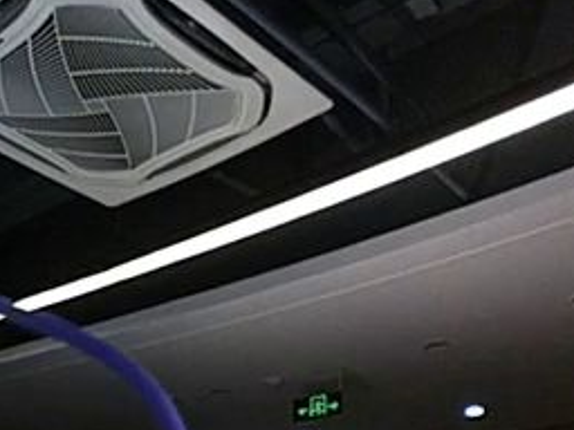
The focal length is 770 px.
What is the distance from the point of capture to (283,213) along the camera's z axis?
241.2 cm

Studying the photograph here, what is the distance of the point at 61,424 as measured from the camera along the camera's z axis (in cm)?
476.9

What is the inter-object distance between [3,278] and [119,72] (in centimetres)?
207.2

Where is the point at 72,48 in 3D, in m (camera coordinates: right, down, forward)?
(-0.540, -0.427, 1.859)

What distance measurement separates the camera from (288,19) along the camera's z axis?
6.912 feet

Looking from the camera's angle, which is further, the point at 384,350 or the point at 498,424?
the point at 498,424

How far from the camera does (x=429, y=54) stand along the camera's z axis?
2679 millimetres

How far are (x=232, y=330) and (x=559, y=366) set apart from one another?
6.016 ft

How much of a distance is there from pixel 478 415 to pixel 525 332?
4.273 ft

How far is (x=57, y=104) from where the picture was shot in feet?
6.737

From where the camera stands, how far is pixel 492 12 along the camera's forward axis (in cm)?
257.3

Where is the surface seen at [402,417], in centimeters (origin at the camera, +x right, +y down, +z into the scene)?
(73.3, 123.5, 458.2)

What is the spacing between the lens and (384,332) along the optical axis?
3446 millimetres

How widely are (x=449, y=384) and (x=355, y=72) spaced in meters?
2.329

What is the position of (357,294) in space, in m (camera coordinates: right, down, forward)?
(0.289, 0.320, 3.092)

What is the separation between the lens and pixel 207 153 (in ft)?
7.531

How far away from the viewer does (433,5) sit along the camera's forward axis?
2.237 metres

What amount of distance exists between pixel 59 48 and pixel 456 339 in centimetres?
238.7

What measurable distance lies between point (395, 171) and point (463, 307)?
48.85 inches
